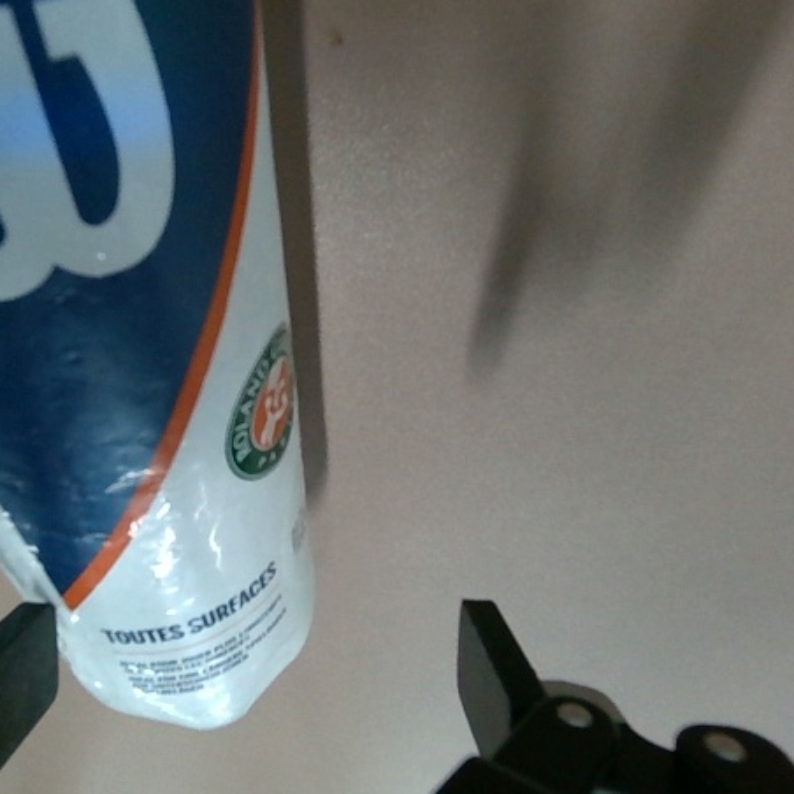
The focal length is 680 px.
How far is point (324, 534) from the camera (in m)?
0.238
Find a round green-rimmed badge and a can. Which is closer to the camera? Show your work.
Round green-rimmed badge: at (259, 429), depth ≈ 12.1 cm
Can: at (6, 166), depth ≈ 7.7 cm
Depths: 7.7 < 12.1
Answer: can
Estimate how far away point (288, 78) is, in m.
0.128
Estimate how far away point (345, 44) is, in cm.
12.3
